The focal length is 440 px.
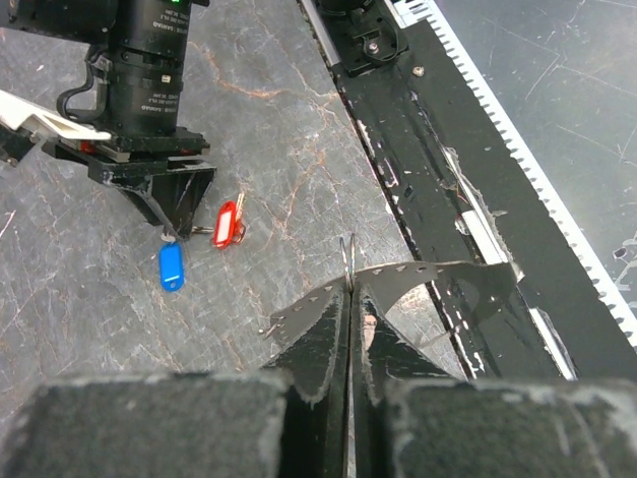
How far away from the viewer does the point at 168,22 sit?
0.310 m

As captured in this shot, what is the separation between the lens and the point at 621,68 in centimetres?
37.5

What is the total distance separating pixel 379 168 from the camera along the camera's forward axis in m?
0.404

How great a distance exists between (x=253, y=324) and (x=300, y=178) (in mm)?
142

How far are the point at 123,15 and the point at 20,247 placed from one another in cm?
29.4

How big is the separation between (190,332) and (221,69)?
11.40 inches

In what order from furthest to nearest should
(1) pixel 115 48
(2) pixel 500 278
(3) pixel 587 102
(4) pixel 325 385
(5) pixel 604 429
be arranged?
1. (3) pixel 587 102
2. (2) pixel 500 278
3. (1) pixel 115 48
4. (4) pixel 325 385
5. (5) pixel 604 429

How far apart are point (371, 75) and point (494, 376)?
30.7 cm

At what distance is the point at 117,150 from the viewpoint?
12.17 inches

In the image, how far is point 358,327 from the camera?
0.347 feet

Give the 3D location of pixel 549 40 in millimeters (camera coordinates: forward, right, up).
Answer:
(405, 224, 193)

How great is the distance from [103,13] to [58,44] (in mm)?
380

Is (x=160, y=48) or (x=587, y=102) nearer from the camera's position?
(x=160, y=48)

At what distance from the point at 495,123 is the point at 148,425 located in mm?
415

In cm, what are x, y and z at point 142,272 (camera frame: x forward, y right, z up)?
(42.8, -16.4, -3.1)

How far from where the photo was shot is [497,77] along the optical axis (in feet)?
1.330

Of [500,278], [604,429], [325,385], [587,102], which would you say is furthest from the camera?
[587,102]

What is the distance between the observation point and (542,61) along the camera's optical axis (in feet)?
1.308

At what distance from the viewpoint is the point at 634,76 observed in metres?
0.369

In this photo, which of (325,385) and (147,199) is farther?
(147,199)

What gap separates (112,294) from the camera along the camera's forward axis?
428mm

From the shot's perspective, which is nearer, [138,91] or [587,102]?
[138,91]

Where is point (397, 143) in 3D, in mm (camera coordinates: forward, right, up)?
(407, 75, 89)
